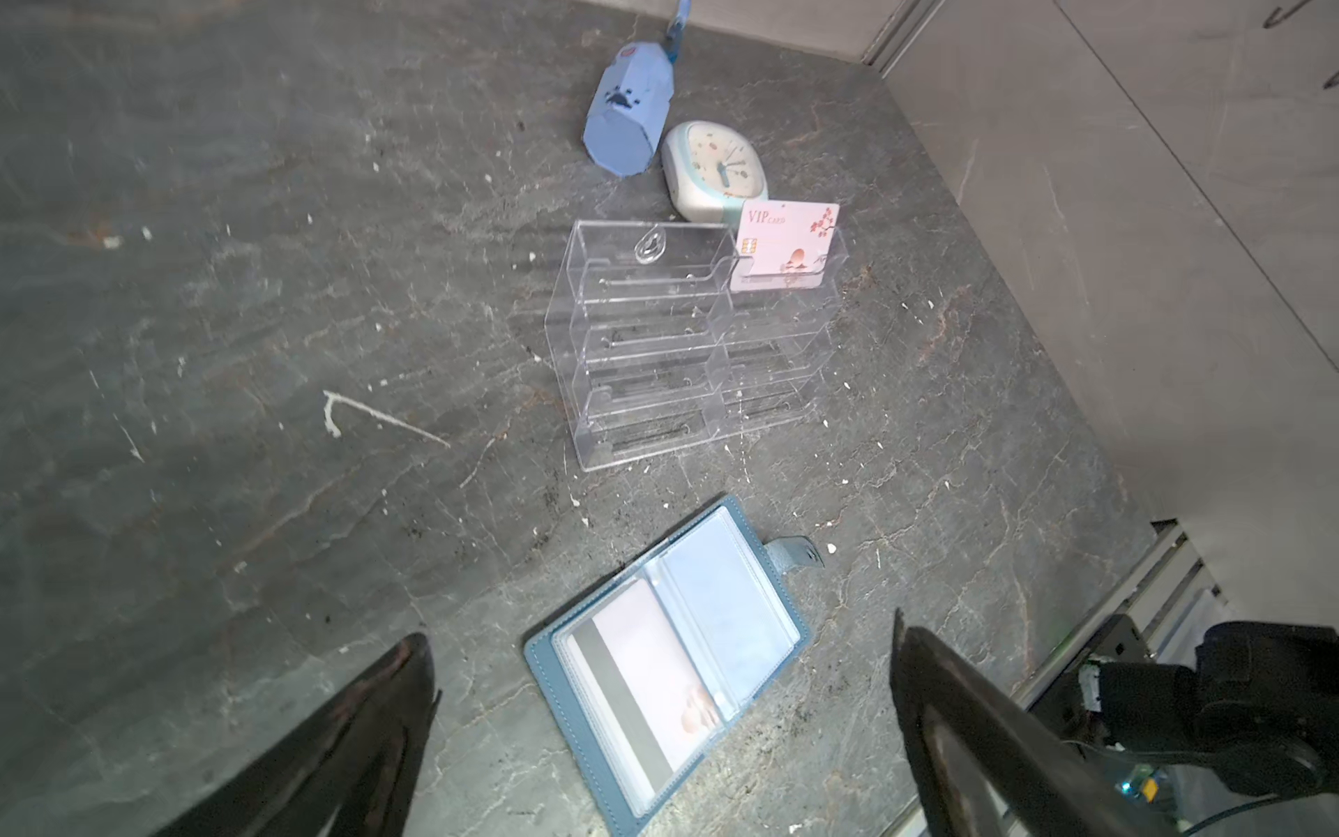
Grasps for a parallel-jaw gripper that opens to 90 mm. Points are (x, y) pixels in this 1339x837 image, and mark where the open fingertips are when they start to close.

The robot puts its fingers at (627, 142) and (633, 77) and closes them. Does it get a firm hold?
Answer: No

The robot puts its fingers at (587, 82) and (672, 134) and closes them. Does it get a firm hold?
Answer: Yes

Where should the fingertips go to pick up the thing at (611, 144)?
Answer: [[587, 84], [672, 131]]

